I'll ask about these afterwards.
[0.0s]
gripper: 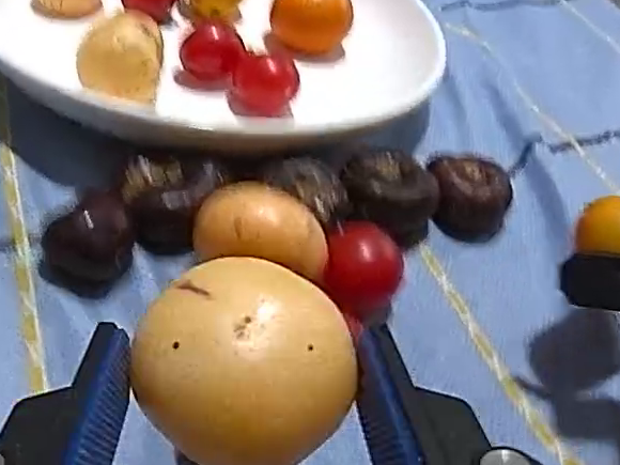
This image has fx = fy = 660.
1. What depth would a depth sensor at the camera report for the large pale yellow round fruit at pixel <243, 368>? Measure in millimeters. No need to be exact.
~106 mm
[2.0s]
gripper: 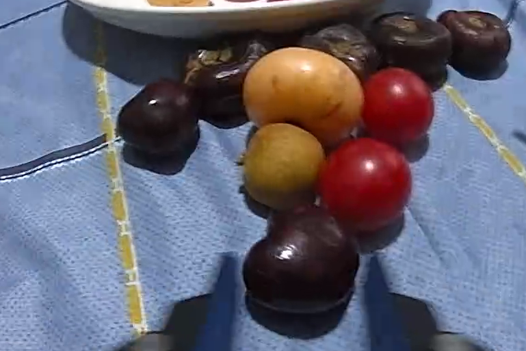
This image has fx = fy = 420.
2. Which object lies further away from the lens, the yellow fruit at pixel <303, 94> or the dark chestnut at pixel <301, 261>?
the yellow fruit
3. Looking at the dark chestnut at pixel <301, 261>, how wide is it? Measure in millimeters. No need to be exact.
~30 mm
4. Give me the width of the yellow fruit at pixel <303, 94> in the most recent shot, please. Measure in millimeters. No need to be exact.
~28 mm
